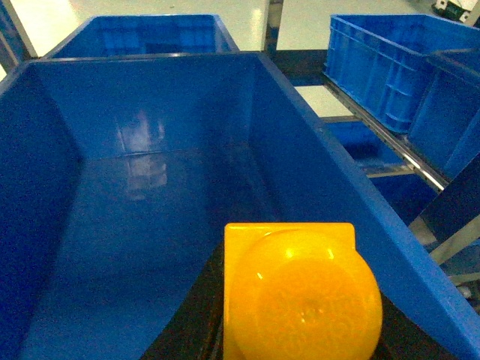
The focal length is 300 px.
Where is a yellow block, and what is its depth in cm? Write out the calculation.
Location: (301, 293)
Endpoints: (224, 291), (379, 291)
Size in the image = 379 - 224 = 155 px
Actual size ≈ 3.3 cm
Distance from the camera = focal length × actual size / size in the image = 300 × 3.3 / 155 = 6.4 cm
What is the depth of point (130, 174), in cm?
50.8
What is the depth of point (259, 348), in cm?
6.0
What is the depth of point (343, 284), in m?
0.062
